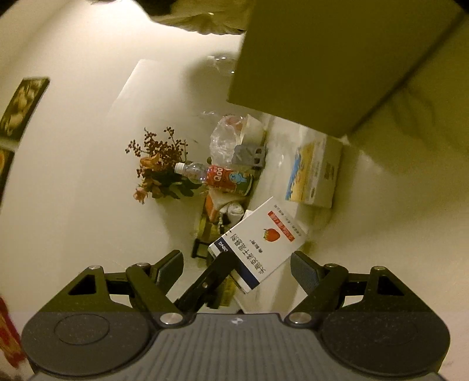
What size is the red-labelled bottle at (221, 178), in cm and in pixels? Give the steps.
Actual size: about 20.0 cm
Opposite edges: (175, 167), (251, 185)
Size in the image = sqrt((251 - 175)^2 + (185 - 167)^2) = 78 px
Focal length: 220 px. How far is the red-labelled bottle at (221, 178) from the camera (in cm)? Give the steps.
Depth = focal length * actual size / size in the image = 220 * 20.0 / 78 = 56.4 cm
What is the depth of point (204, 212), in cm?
71.6
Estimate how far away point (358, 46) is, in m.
0.092
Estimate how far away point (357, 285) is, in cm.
7.7
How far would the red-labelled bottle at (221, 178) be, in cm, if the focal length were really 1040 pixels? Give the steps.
Depth = focal length * actual size / size in the image = 1040 * 20.0 / 78 = 266.7 cm
